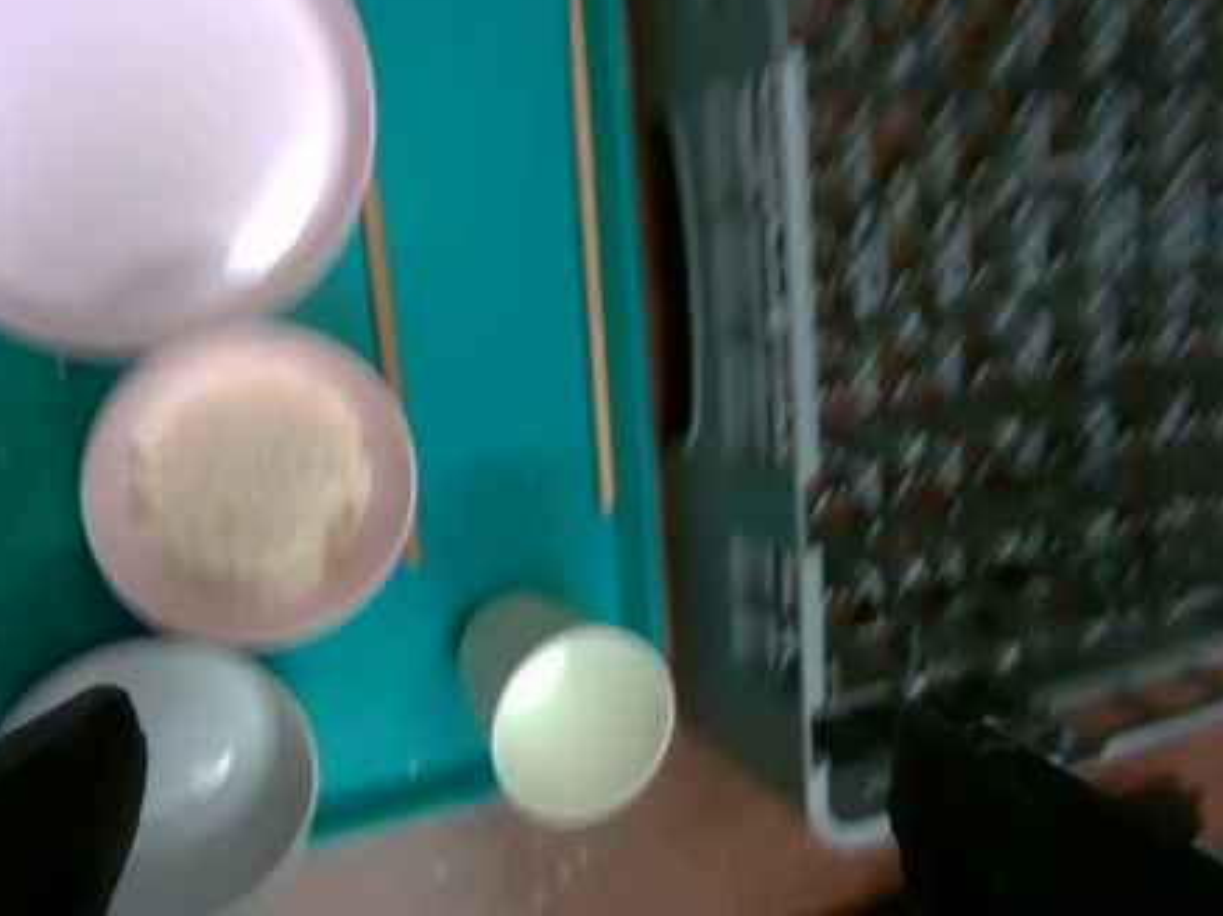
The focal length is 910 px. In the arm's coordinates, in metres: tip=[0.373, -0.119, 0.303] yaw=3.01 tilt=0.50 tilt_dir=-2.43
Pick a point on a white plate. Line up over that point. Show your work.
White plate: pixel (93, 65)
Going straight down, the gripper lands at: (279, 439)
Gap right in the picture ≈ -0.065 m
Gap up in the picture ≈ 0.140 m
Picture right, in the arm's axes = (cos(yaw), sin(yaw)) = (cos(3.01), sin(3.01)) = (-0.991, 0.131)
Picture up, in the arm's axes = (-sin(yaw), cos(yaw)) = (-0.131, -0.991)
Move = gap right × picture right + gap up × picture up = -0.065 × (-0.991, 0.131) + 0.140 × (-0.131, -0.991) = (0.046, -0.147) m
New position = tip + move = (0.373, -0.119) + (0.046, -0.147) = (0.419, -0.266) m
Length of the move = √(0.046² + (-0.147)²) = 0.154 m
Lined up before moving (within 0.02 m)? 0.154 ≥ 0.02, so no
